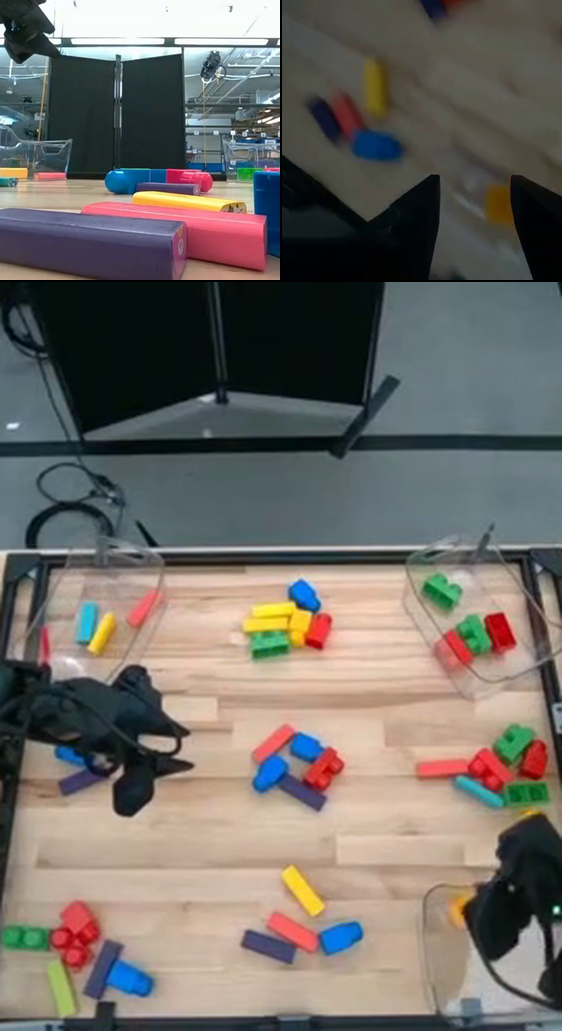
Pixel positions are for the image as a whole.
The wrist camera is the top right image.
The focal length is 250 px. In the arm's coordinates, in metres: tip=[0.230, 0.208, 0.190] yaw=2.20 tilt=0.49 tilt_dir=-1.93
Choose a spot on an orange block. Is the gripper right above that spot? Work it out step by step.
Orange block: pixel (498, 204)
Where the gripper would land: (509, 165)
Offset right in the picture ≈ -0.009 m
Offset up in the picture ≈ -0.039 m
Picture right, in the arm's axes = (cos(yaw), sin(yaw)) = (cos(2.20), sin(2.20)) = (-0.589, 0.808)
Picture up, in the arm's axes = (-sin(yaw), cos(yaw)) = (-0.808, -0.589)
Move = offset right × picture right + offset up × picture up = -0.009 × (-0.589, 0.808) + (-0.039) × (-0.808, -0.589) = (0.037, 0.016) m
New position = tip + move = (0.230, 0.208) + (0.037, 0.016) = (0.267, 0.224) m
Distance to move = √(0.037² + 0.016²) = 0.040 m
Lined up (within 0.02 m)? 0.040 ≥ 0.02, so no
